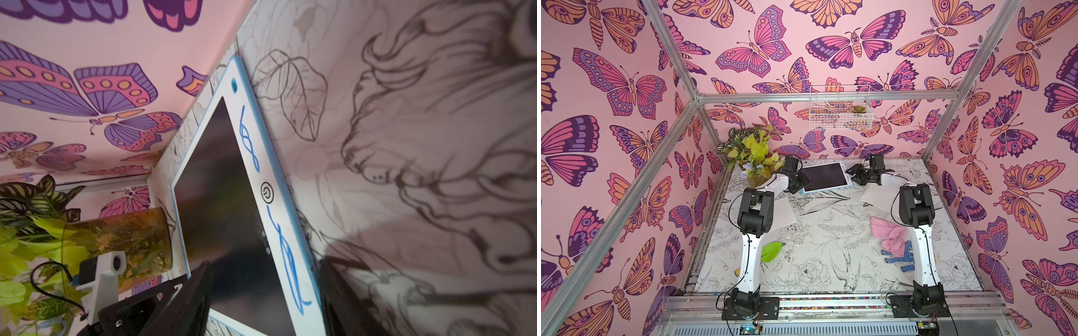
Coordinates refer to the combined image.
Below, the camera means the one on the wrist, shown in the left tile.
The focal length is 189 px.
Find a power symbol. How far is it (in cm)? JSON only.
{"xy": [266, 193], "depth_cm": 12.2}
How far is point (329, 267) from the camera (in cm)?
8.6
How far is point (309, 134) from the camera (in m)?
0.10
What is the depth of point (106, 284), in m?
0.28
